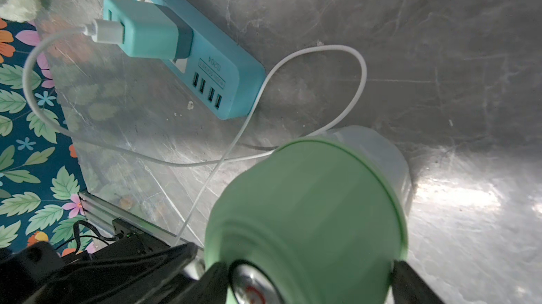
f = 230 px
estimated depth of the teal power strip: 19 cm.
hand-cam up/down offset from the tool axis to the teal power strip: Up: 5 cm.
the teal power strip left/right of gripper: Left.
